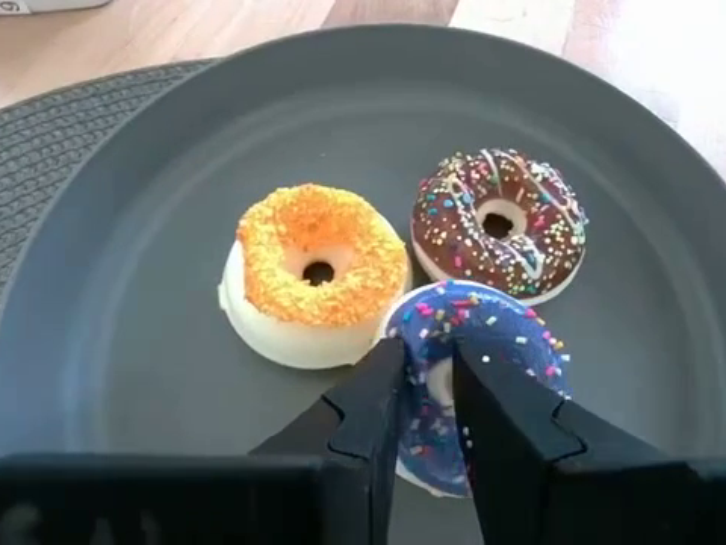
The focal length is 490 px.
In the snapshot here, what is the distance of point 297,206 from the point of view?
13.0 cm

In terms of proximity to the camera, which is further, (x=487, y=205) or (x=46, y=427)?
(x=487, y=205)

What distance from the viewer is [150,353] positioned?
13.5 centimetres

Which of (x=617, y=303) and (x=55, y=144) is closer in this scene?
(x=617, y=303)

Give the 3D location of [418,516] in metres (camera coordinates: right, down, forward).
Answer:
(0.014, 0.059, 0.118)

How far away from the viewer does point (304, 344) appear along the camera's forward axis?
11.6 centimetres

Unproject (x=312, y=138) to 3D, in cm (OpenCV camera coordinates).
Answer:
(-1.7, -4.5, 16.6)

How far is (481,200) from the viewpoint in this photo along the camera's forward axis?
13.7 centimetres

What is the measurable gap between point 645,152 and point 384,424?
13.1cm

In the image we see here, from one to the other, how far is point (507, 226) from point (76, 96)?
157 millimetres

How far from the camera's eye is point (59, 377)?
0.412 ft

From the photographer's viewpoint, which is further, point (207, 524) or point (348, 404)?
point (348, 404)

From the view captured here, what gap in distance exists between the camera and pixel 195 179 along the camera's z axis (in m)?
0.157

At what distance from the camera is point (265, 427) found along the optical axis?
127 mm

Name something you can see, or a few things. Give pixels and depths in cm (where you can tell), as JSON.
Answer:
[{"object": "grey plate", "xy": [108, 317], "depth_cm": 13.8}, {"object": "blue sprinkled donut", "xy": [502, 341]}, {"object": "orange-crumbed donut", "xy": [312, 273]}]

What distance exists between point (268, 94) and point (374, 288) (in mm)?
85

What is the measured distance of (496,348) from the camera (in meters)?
0.110

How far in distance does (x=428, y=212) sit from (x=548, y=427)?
3.11 inches
